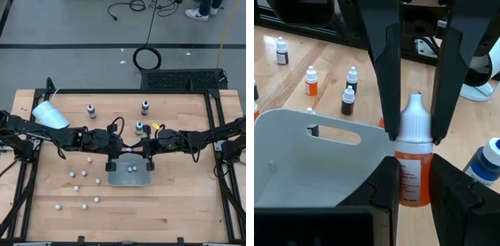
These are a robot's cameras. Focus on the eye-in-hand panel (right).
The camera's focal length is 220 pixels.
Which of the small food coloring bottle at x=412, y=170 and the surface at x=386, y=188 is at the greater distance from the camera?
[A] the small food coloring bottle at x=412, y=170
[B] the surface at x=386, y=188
[A]

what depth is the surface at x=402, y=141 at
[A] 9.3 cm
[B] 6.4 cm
[A]

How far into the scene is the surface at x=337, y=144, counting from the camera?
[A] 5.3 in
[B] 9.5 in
[B]

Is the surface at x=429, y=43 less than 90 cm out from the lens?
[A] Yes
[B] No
[A]

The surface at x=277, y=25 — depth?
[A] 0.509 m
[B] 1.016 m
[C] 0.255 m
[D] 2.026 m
[A]

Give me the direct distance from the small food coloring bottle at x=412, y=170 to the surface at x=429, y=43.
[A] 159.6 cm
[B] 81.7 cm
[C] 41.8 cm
[C]

